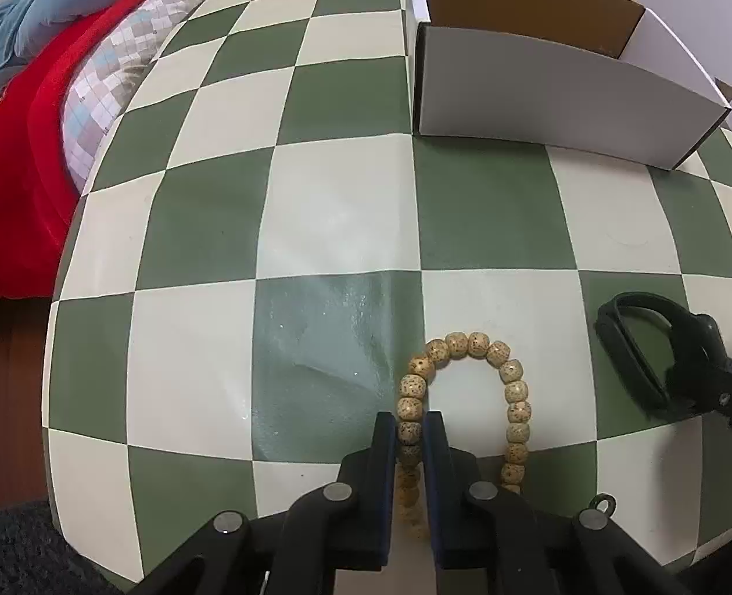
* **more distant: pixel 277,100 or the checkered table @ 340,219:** Pixel 277,100.
